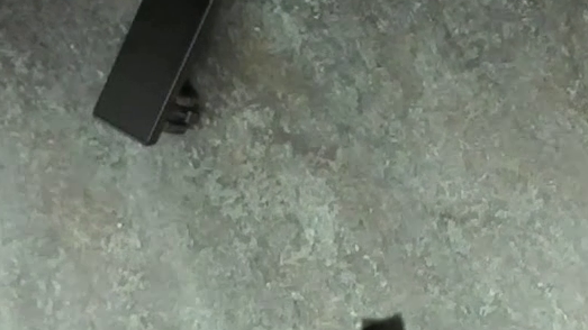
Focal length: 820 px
Question: What is the distance between the camera and the point at (425, 63)? Measure in millimetres. A rough figure will do. Digits only.
Answer: 906

Question: Range to the point at (400, 92)? Measure in millimetres. A rough figure will do. Digits only.
Answer: 918

Question: Estimate, in the real 3D scene, the distance from the point at (425, 63) to the point at (137, 92). Measure in millimetres. A rough figure will do. Digits only.
Answer: 305

